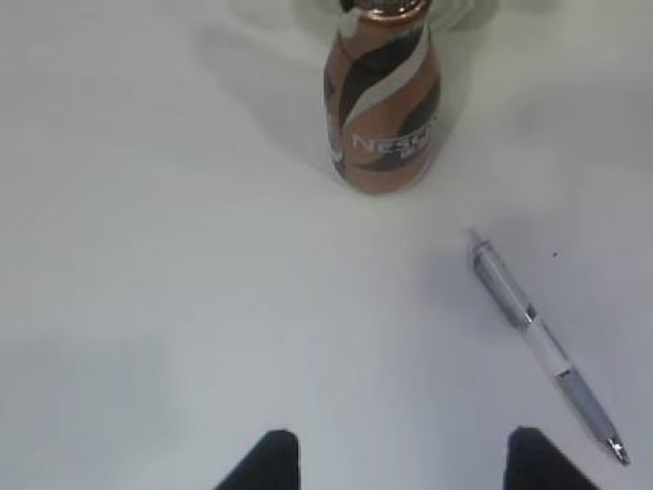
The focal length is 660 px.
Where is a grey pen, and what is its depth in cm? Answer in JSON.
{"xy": [490, 269], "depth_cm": 36.4}
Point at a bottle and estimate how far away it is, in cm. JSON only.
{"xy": [382, 74], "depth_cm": 28.3}
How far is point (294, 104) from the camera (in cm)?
39.7
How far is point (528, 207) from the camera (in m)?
0.385
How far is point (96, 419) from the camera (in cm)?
34.4
